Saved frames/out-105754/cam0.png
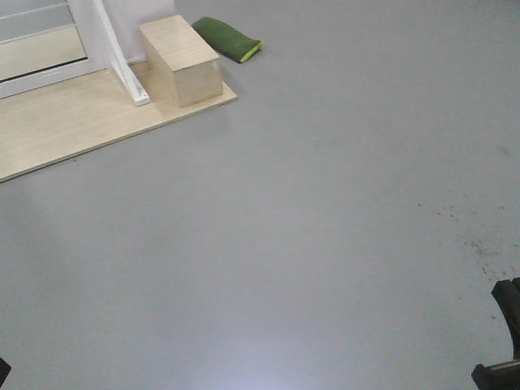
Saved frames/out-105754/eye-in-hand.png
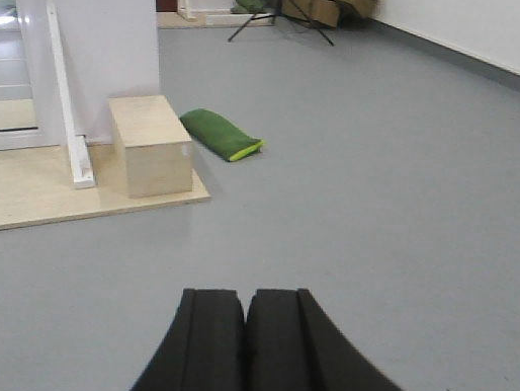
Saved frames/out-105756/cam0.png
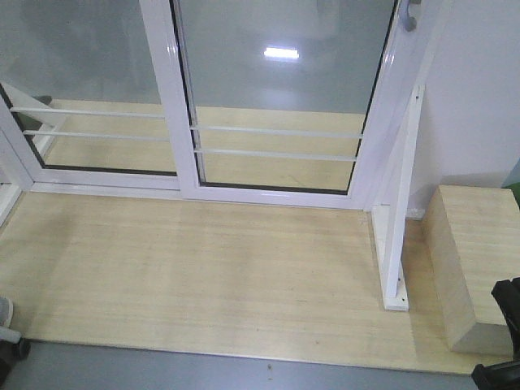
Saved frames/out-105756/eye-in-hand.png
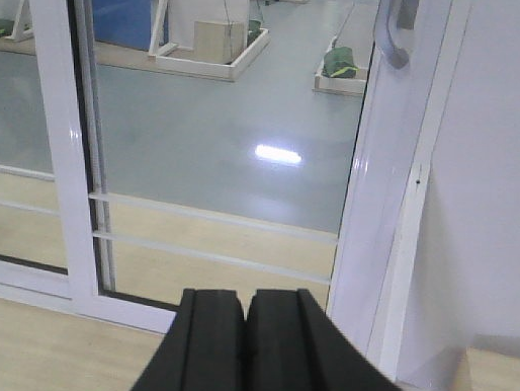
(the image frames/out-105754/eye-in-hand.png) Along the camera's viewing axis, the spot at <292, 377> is 0.11 metres out.
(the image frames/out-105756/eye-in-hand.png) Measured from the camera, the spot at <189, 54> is 0.95 metres away.
